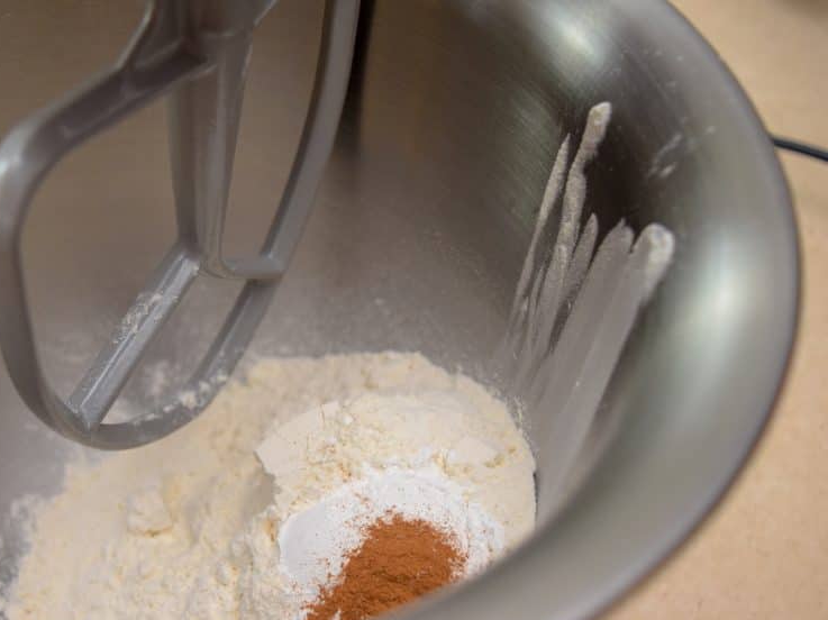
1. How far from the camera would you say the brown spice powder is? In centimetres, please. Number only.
38.2
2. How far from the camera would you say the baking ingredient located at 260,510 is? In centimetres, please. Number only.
41.7
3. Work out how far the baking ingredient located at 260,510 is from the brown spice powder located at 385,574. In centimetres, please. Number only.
4.8
